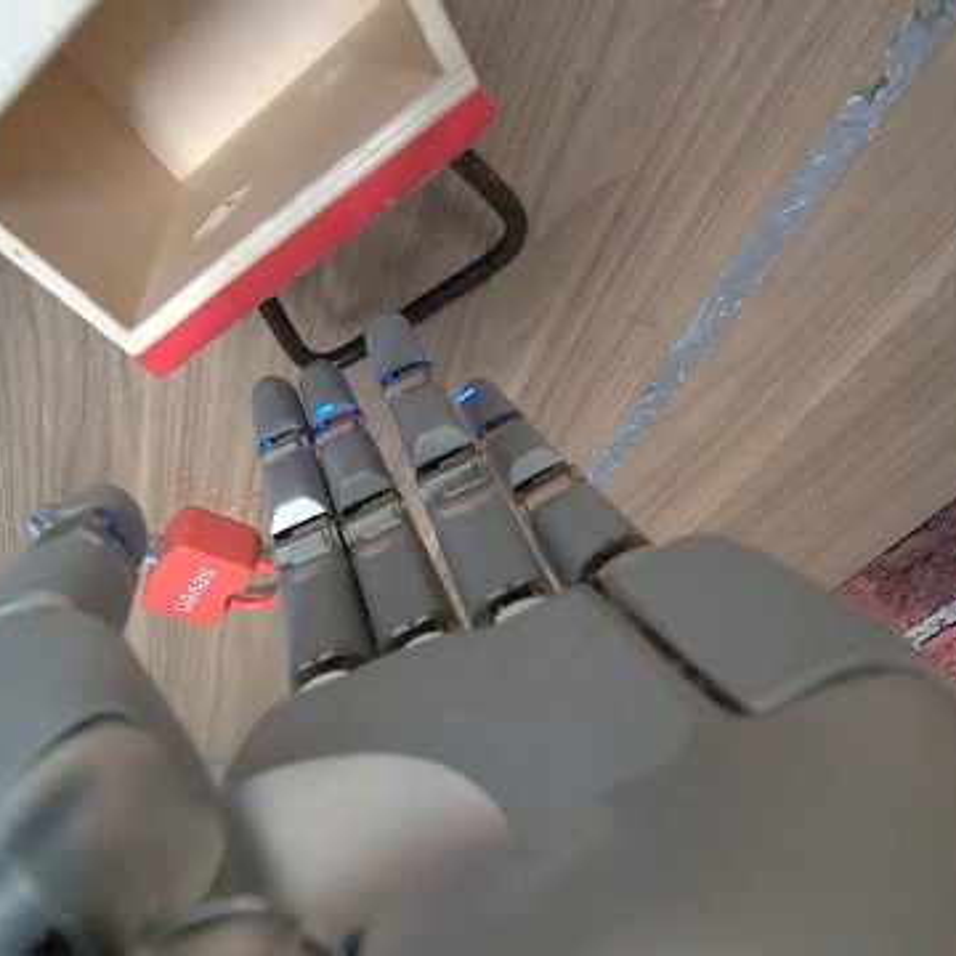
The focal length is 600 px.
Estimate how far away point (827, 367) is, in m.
0.32
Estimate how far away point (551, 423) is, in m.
0.33
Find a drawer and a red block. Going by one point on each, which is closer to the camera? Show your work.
Drawer: pixel (211, 139), depth ≈ 21.4 cm
Red block: pixel (205, 574), depth ≈ 33.5 cm
Comparison: 21.4 < 33.5
Answer: drawer
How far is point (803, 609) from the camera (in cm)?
6.6
